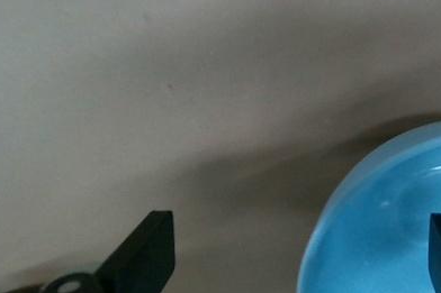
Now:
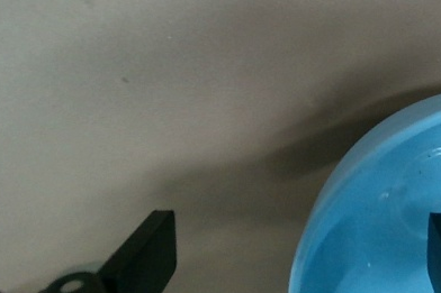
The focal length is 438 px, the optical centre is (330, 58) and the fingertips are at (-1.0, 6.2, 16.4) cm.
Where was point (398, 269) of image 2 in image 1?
[394, 272]
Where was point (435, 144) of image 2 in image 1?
[432, 164]
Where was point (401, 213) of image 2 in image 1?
[398, 223]
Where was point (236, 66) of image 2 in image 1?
[266, 81]
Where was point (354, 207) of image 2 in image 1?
[358, 214]
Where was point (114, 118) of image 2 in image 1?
[156, 118]
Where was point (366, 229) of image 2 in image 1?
[366, 234]
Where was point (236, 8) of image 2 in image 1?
[271, 31]
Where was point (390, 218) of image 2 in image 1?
[389, 226]
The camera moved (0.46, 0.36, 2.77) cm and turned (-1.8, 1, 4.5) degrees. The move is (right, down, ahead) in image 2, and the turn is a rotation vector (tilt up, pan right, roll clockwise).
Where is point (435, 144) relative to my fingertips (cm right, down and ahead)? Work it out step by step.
In image 1: (432, 164)
Lens distortion: small
Corrected for the turn = (432, 164) rotated by (1.8, -1, -4.5) degrees = (431, 141)
Shift in x = 431 - 435 = -4 px, too small to triangulate
Estimated depth ≈ 16.4 cm
Right of the camera = (x - centre x) · depth / focal length = (435 - 330) · 16.4 / 438 = 3.9 cm
Down from the camera = (y - centre y) · depth / focal length = (144 - 58) · 16.4 / 438 = 3.2 cm
From the fingertips = (right, down, depth) - fingertips = (3.9, 3.2, 16.4) - (-1.0, 6.2, 16.4) = (4.9, -3.0, 0.0) cm
Would the fingertips close on that exact spot? no
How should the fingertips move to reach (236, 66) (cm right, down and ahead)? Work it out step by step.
In image 1: (266, 81)
Lens distortion: small
Corrected for the turn = (266, 81) rotated by (1.8, -1, -4.5) degrees = (260, 73)
Shift in x = 260 - 236 = 24 px
Pixels from centre = 260 - 330 = -70 px
Depth = (focal length · move right - pixels from centre · move ahead) / shift = (438 · 0.46 - (-70) · 2.77) / 24 = (201.48 - (-193.9)) / 24 = 395.38 / 24 = 16.5 cm
Right of the camera = (x - centre x) · depth / focal length = (236 - 330) · 16.5 / 438 = -3.5 cm
Down from the camera = (y - centre y) · depth / focal length = (66 - 58) · 16.5 / 438 = 0.3 cm
From the fingertips = (right, down, depth) - fingertips = (-3.5, 0.3, 16.5) - (-1.0, 6.2, 16.4) = (-2.5, -5.9, 0.1) cm
Would the fingertips close on that exact spot? no
